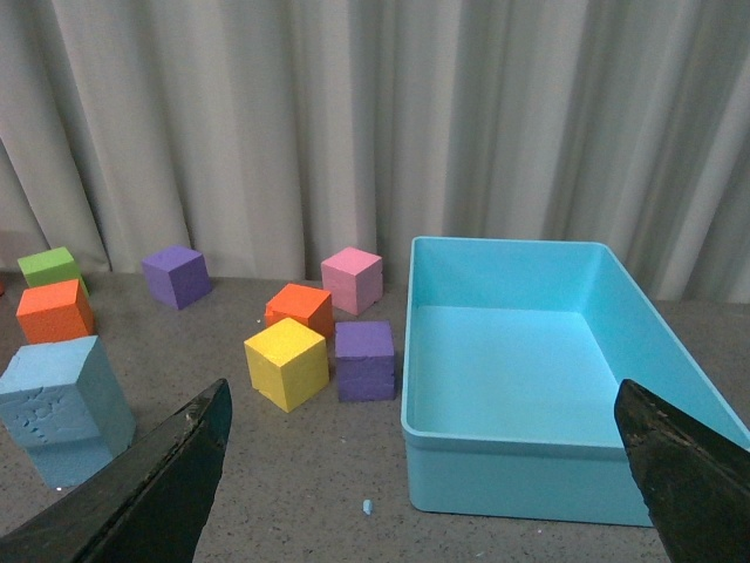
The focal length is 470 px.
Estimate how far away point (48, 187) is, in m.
0.646
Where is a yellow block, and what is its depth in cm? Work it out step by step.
Location: (287, 354)
Edge pixels: (266, 328), (311, 397)
Apparent size = sqrt((311 - 266)^2 + (397 - 328)^2) = 82 px
Physical size: about 8.5 cm
Distance = focal length * physical size / apparent size = 470 * 8.5 / 82 = 48.7 cm
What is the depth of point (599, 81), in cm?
58.7
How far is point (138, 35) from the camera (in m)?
0.560
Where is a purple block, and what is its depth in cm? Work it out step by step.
Location: (176, 272)
Edge pixels: (165, 248), (190, 303)
Apparent size = sqrt((190 - 165)^2 + (303 - 248)^2) = 60 px
Physical size: about 8.6 cm
Distance = focal length * physical size / apparent size = 470 * 8.6 / 60 = 67.4 cm
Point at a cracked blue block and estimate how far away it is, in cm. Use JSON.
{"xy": [66, 413], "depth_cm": 35.8}
